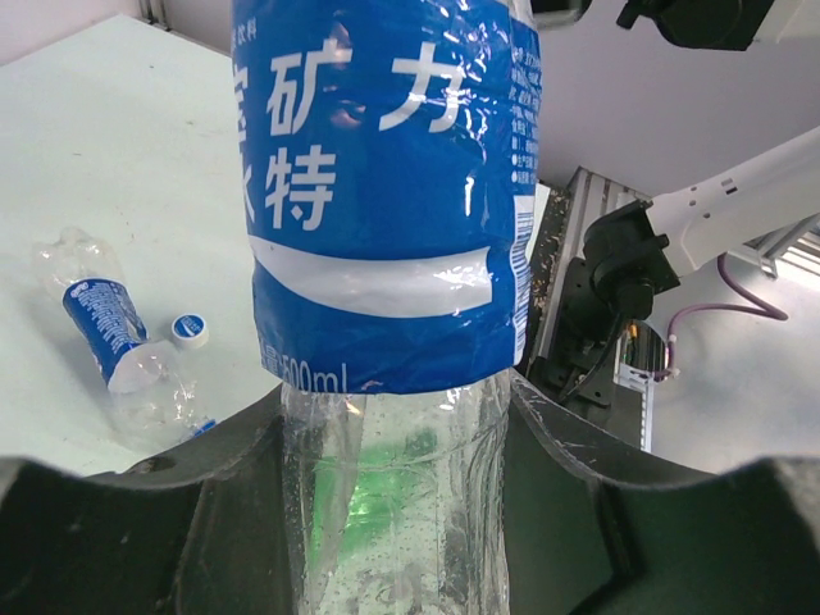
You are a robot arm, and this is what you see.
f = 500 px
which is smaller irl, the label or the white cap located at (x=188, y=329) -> The white cap
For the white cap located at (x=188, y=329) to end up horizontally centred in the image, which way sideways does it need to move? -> Right
